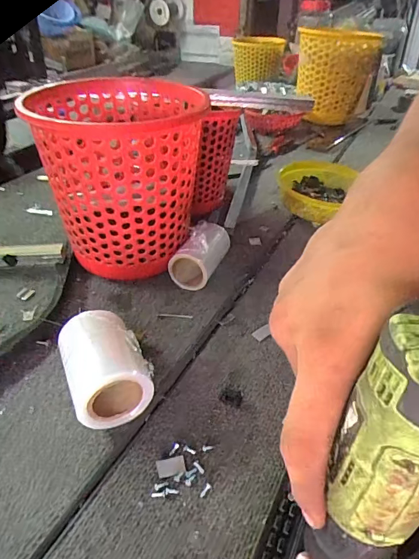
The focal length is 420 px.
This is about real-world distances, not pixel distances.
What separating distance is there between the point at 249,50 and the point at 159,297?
1147 mm

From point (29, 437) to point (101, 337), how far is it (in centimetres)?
12.3

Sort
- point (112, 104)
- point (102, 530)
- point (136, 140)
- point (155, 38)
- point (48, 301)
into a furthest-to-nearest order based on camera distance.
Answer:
point (155, 38)
point (112, 104)
point (48, 301)
point (136, 140)
point (102, 530)

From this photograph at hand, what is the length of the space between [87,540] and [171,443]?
110 millimetres

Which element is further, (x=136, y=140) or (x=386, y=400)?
(x=136, y=140)

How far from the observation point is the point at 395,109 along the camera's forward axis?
1.504 meters

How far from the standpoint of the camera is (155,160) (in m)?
0.498

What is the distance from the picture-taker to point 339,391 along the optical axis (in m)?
0.196

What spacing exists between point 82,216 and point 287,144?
0.770 meters

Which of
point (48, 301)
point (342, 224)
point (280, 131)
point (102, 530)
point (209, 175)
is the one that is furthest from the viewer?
point (280, 131)

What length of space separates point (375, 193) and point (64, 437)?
0.372m

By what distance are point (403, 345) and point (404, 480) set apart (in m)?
0.061

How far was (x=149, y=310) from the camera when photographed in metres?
0.573

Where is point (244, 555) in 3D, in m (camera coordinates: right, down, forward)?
(0.029, 0.229, 0.347)

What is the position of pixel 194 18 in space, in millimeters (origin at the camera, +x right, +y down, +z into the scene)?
(-74, -1256, 2010)

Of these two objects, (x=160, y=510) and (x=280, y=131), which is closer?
(x=160, y=510)

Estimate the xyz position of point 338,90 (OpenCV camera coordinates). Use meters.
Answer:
(0.376, -0.550, 1.215)

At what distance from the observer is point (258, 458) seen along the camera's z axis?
414mm

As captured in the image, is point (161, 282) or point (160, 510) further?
point (161, 282)

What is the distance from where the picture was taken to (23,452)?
0.407 metres

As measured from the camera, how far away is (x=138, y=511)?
369 mm

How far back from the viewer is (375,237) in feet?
0.662

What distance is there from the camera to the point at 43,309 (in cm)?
56.1
